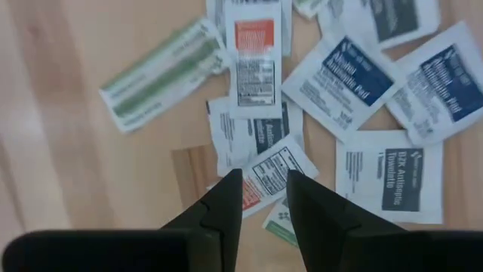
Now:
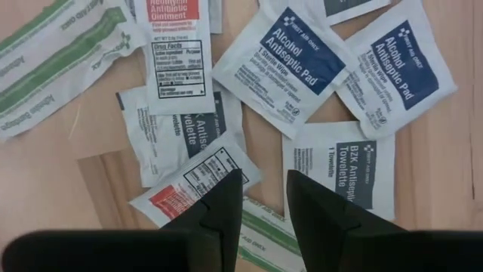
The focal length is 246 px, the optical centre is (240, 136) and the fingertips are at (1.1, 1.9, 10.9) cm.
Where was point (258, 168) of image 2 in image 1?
[315, 166]
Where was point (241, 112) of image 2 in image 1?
[302, 119]
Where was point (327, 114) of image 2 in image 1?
[378, 123]
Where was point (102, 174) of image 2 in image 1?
[187, 163]
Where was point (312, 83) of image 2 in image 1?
[364, 97]
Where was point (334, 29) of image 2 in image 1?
[385, 52]
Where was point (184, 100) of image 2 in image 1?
[257, 107]
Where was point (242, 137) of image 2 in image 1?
[302, 139]
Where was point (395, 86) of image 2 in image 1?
[443, 100]
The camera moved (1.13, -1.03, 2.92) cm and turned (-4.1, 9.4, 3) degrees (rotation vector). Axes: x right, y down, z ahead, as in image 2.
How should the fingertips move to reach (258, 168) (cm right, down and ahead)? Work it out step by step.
In image 1: (315, 166)
Lens distortion: small
Corrected for the turn = (315, 166) rotated by (4.1, -9.4, -3) degrees = (273, 145)
Parallax in y = 145 - 168 = -23 px
Pixels from centre = 145 - 136 = 9 px
Depth = (focal length × move down - pixels from centre × move ahead) / parallax = (246 × (-1.03) - 9 × 2.92) / (-23) = (-253.38 - 26.28) / (-23) = -279.66 / (-23) = 12.2 cm
Right of the camera = (x - centre x) × depth / focal length = (258 - 240) × 12.2 / 246 = 0.9 cm
Down from the camera = (y - centre y) × depth / focal length = (168 - 136) × 12.2 / 246 = 1.6 cm
Offset = (right, down, depth) - fingertips = (0.9, 1.6, 12.2) - (1.1, 1.9, 10.9) = (-0.2, -0.3, 1.3) cm
If I closed now, would that point be between the fingertips? maybe
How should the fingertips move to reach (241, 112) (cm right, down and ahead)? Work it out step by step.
In image 1: (302, 119)
Lens distortion: small
Corrected for the turn = (302, 119) rotated by (4.1, -9.4, -3) degrees = (259, 100)
Parallax in x = 259 - 241 = 18 px
Pixels from centre = 259 - 240 = 19 px
Depth = (focal length × move right - pixels from centre × move ahead) / parallax = (246 × 1.13 - 19 × 2.92) / 18 = (277.98 - 55.48) / 18 = 222.5 / 18 = 12.4 cm
Right of the camera = (x - centre x) × depth / focal length = (241 - 240) × 12.4 / 246 = 0.1 cm
Down from the camera = (y - centre y) × depth / focal length = (112 - 136) × 12.4 / 246 = -1.2 cm
Offset = (right, down, depth) - fingertips = (0.1, -1.2, 12.4) - (1.1, 1.9, 10.9) = (-1.0, -3.1, 1.5) cm
If I closed now, would that point be between the fingertips? no
